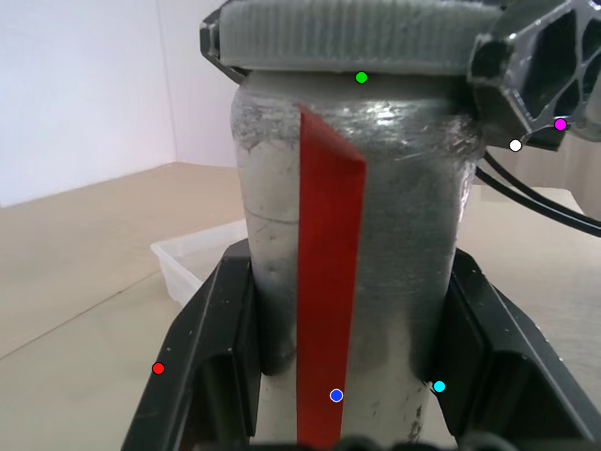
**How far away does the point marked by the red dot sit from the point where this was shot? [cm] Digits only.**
6

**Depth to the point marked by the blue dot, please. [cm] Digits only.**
7

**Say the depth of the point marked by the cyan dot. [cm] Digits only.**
8

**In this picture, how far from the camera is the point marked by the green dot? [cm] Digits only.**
6

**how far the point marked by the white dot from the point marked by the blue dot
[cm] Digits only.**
6

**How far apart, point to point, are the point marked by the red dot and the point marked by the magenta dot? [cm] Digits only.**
8

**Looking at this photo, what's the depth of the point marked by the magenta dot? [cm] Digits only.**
6

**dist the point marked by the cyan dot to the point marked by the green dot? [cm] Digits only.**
6

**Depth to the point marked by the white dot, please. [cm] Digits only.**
6

